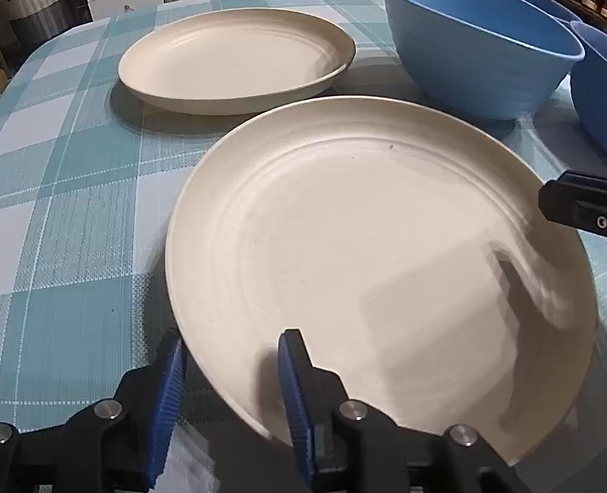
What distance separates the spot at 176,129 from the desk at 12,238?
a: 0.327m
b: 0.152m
b
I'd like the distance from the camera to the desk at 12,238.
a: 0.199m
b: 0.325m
a
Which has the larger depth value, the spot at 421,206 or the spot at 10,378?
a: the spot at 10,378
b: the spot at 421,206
b
